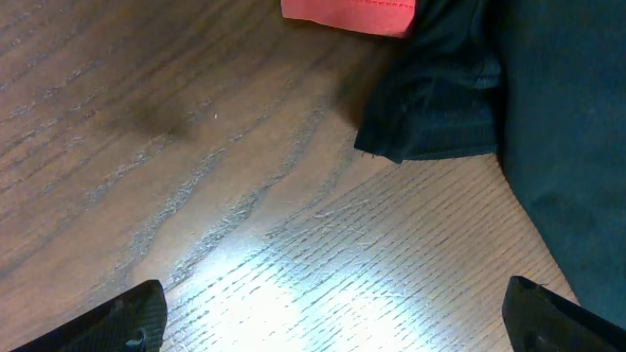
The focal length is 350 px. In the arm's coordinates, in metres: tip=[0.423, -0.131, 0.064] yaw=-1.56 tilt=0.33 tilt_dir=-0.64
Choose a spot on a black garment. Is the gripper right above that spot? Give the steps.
Black garment: at (556, 98)
Spot straight below the gripper: (301, 226)
Error right in the picture ~ 0.112 m
Error up in the picture ~ 0.062 m
Picture right, in the arm's axes = (cos(yaw), sin(yaw)) = (cos(-1.56), sin(-1.56)) = (0.011, -1.000)
Picture up, in the arm's axes = (-sin(yaw), cos(yaw)) = (1.000, 0.011)
Move = error right * picture right + error up * picture up = 0.112 * (0.011, -1.000) + 0.062 * (1.000, 0.011) = (0.063, -0.111) m
Goal = tip + move = (0.423, -0.131) + (0.063, -0.111) = (0.486, -0.242) m
Length of the move = sqrt(0.063**2 + (-0.111)**2) = 0.128 m
Lined up (within 0.02 m)? 0.128 >= 0.02, so no
